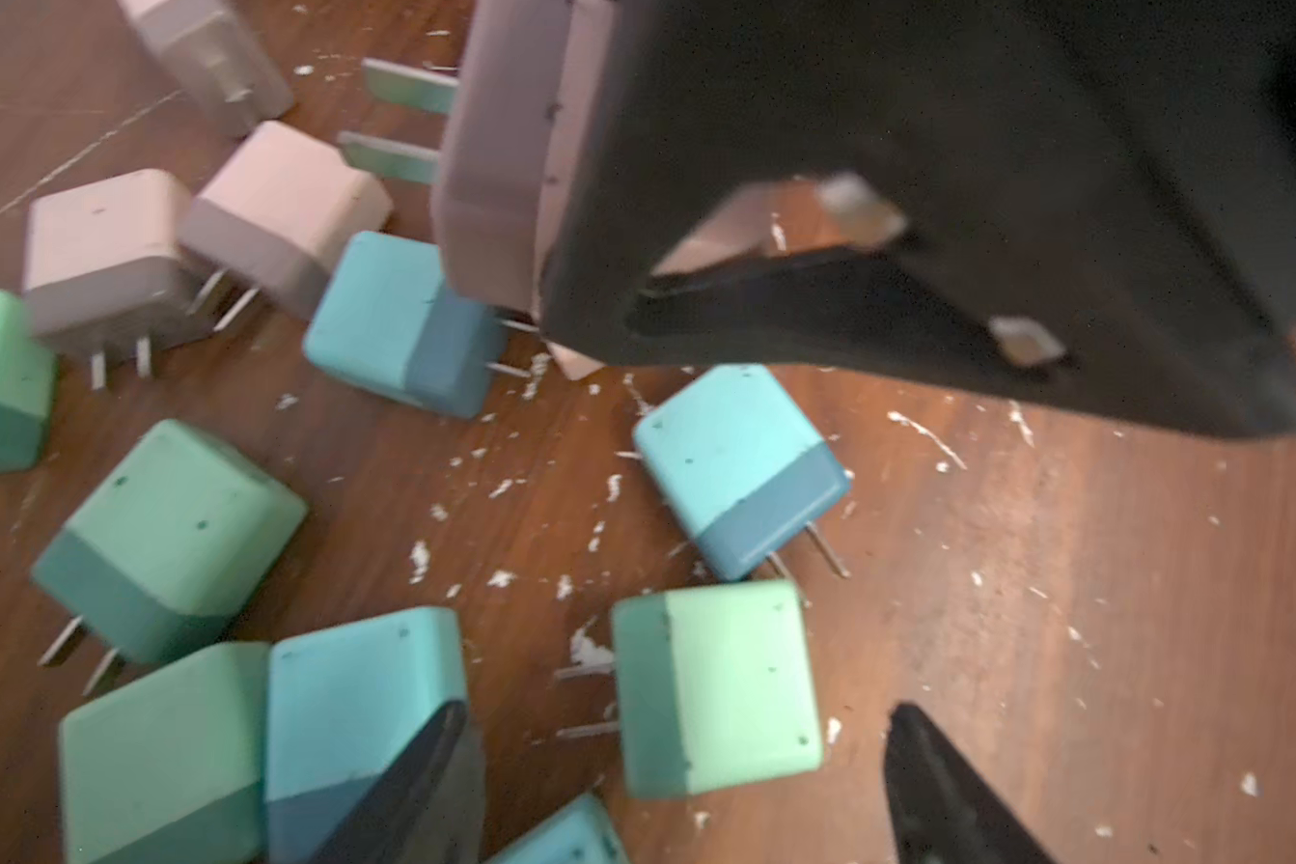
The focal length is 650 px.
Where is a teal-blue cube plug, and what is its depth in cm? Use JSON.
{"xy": [396, 334], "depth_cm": 17.7}
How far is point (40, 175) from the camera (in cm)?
22.4
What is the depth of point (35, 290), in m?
0.182
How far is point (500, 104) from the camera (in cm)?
7.9
